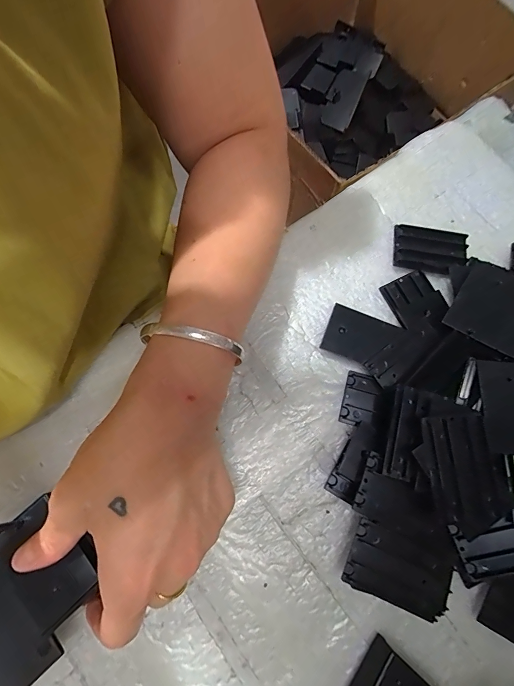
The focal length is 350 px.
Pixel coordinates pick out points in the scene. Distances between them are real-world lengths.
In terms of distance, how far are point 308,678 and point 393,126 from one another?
1.055m

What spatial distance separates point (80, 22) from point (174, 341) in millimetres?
125

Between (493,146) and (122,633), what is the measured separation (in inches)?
16.06

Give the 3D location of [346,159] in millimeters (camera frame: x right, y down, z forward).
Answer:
(222, -452, 869)

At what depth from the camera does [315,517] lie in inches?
8.79

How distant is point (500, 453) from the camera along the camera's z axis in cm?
19.4

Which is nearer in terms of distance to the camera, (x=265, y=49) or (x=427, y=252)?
(x=265, y=49)

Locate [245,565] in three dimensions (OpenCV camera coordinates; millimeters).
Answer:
(-7, 135, 215)

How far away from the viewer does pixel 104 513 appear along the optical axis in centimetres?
15.3

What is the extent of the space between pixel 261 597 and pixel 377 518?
0.274ft

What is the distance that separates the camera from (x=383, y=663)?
0.194m

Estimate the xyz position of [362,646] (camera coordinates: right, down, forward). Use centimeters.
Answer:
(6.2, 17.9, 20.7)

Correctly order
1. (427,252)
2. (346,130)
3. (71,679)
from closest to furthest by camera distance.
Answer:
(71,679) → (427,252) → (346,130)

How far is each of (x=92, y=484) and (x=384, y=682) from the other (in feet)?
0.619

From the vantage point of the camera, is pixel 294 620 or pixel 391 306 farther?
pixel 391 306

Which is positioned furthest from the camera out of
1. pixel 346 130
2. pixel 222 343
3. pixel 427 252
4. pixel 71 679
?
pixel 346 130

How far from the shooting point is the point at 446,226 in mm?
274

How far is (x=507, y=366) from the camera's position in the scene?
0.215m

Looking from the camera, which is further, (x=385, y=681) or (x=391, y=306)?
(x=391, y=306)

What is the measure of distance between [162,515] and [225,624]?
0.107 m

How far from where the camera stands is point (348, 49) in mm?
882

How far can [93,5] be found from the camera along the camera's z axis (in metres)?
0.131

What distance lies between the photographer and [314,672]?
204mm
